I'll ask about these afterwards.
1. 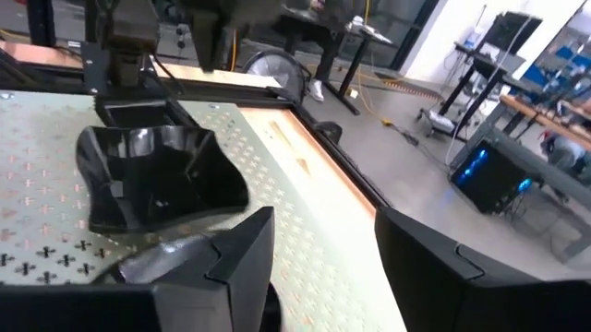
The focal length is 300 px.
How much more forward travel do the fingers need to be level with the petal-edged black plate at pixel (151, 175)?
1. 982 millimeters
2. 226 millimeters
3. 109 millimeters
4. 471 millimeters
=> 3
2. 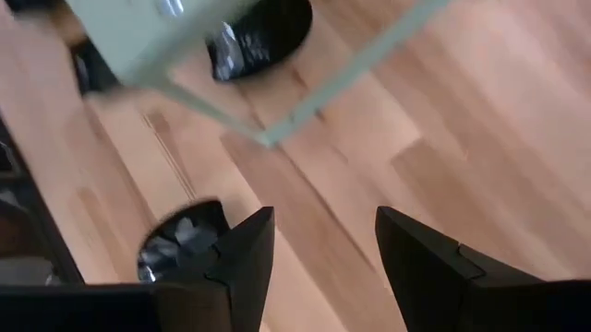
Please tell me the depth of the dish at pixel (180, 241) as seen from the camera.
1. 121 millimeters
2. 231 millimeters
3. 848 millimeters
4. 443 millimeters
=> 2
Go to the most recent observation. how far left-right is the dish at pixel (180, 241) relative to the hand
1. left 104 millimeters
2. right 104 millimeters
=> 1
